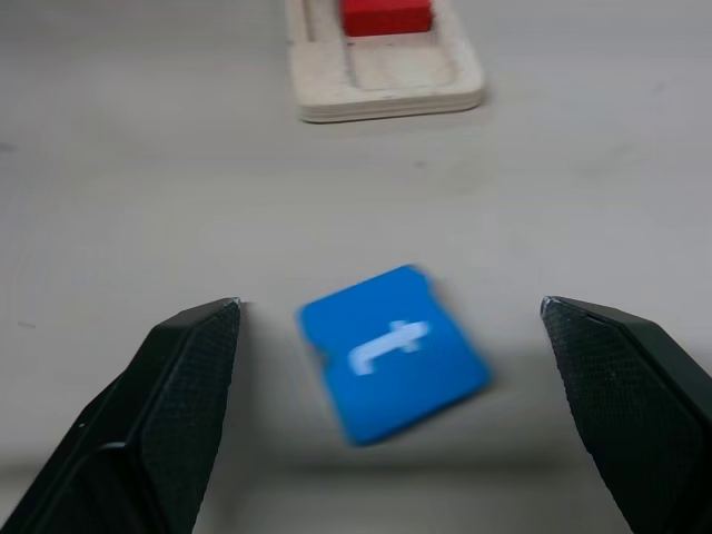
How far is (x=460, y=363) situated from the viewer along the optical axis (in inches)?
3.53

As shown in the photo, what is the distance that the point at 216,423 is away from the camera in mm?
83

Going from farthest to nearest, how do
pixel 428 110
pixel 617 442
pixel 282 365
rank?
pixel 428 110, pixel 282 365, pixel 617 442

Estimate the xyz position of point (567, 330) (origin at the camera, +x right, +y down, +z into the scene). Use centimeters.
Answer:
(4.4, 1.3, 8.9)

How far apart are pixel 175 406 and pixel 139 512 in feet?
0.047

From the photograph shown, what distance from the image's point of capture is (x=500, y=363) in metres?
0.093

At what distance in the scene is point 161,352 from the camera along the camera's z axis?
69 mm

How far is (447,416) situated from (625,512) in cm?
3.2

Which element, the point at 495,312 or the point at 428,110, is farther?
the point at 428,110

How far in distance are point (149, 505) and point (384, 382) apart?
0.151ft

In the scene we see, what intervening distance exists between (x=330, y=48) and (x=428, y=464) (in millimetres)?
129

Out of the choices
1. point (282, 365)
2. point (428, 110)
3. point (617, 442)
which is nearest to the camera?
point (617, 442)

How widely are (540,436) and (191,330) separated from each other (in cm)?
6.8

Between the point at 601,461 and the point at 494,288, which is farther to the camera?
the point at 494,288

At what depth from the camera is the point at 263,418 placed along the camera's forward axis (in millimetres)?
89

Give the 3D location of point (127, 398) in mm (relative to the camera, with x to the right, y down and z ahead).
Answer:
(-31, 19, 61)

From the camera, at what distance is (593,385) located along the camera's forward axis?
80 mm

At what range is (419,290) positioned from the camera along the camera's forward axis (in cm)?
9.8

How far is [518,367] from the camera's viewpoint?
0.303 ft

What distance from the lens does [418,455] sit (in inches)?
3.29

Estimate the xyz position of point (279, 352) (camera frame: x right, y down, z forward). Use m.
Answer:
(-0.015, 0.019, 0.097)

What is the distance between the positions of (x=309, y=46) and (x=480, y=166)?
7.1cm
